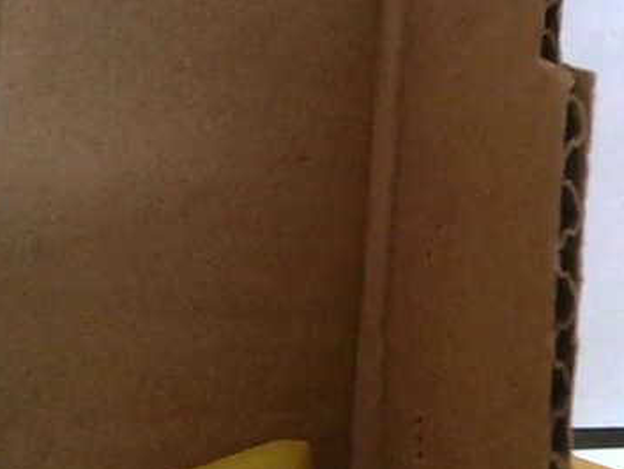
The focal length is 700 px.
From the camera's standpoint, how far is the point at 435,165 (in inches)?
3.15

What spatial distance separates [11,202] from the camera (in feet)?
0.279

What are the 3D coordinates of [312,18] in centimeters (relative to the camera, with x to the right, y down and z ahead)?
(0.0, -3.2, 10.2)

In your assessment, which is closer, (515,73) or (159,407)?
(515,73)

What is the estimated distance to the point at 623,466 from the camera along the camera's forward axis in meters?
0.131

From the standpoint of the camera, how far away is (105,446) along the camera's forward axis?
8.9cm

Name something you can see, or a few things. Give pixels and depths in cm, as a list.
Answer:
- paper box (165, 140): 9.3 cm

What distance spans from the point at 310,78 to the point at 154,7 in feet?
0.076

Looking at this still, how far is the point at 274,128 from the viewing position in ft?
0.326

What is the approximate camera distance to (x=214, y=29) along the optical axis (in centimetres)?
9.6

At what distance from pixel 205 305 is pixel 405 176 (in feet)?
0.104

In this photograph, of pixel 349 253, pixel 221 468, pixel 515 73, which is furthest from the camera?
pixel 349 253

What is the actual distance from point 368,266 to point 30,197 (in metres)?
0.047

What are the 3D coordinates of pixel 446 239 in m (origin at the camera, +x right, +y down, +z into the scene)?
(0.015, 0.001, 0.075)

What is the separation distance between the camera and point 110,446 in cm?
8.9

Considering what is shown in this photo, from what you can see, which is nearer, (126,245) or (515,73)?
(515,73)

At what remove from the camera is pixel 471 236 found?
68 mm
